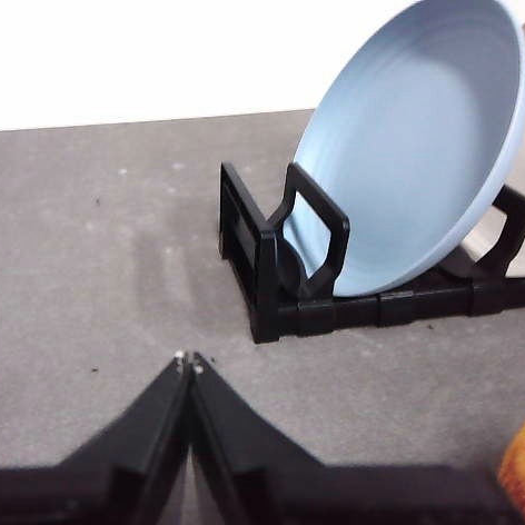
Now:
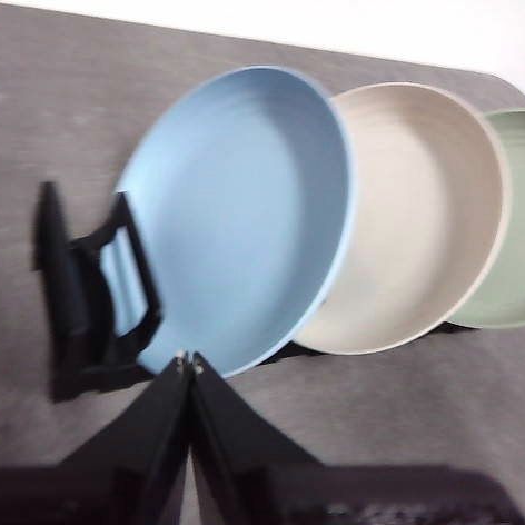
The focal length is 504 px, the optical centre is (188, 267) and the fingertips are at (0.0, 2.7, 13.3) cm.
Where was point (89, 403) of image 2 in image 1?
[290, 344]
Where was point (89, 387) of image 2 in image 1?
[287, 332]
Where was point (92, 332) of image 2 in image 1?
[283, 287]
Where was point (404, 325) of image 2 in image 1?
out of view
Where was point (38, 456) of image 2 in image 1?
[245, 381]
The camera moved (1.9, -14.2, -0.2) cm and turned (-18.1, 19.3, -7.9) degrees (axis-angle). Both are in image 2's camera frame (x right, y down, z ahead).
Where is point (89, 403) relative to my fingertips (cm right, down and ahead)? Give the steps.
Same point in image 1: (290, 344)
Lens distortion: small
Corrected for the turn = (290, 344) rotated by (18.1, -19.3, 7.9) degrees = (117, 184)
Shift in y = 184 - 403 = -219 px
Pixels from centre = 184 - 267 = -83 px
Depth = (focal length * move down - pixels from centre * move ahead) / shift = (504 * (-14.2) - (-83) * (-0.2)) / (-219) = (-7156.8 - 16.6) / (-219) = -7173.4 / (-219) = 32.8 cm
Right of the camera = (x - centre x) * depth / focal length = (89 - 188) * 32.8 / 504 = -6.4 cm
Down from the camera = (y - centre y) * depth / focal length = (403 - 267) * 32.8 / 504 = 8.9 cm
Offset = (right, down, depth) - fingertips = (-6.4, 8.9, 32.8) - (0.0, 2.7, 13.3) = (-6.4, 6.2, 19.5) cm
Is that point where the fingertips would close? no
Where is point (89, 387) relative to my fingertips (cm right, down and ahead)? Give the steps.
Same point in image 1: (287, 332)
Lens distortion: small
Corrected for the turn = (287, 332) rotated by (18.1, -19.3, 7.9) degrees = (116, 172)
Shift in y = 172 - 387 = -215 px
Pixels from centre = 172 - 267 = -95 px
Depth = (focal length * move down - pixels from centre * move ahead) / shift = (504 * (-14.2) - (-95) * (-0.2)) / (-215) = (-7156.8 - 19) / (-215) = -7175.8 / (-215) = 33.4 cm
Right of the camera = (x - centre x) * depth / focal length = (89 - 188) * 33.4 / 504 = -6.6 cm
Down from the camera = (y - centre y) * depth / focal length = (387 - 267) * 33.4 / 504 = 8.0 cm
Offset = (right, down, depth) - fingertips = (-6.6, 8.0, 33.4) - (0.0, 2.7, 13.3) = (-6.6, 5.3, 20.1) cm
Is that point where the fingertips would close? no
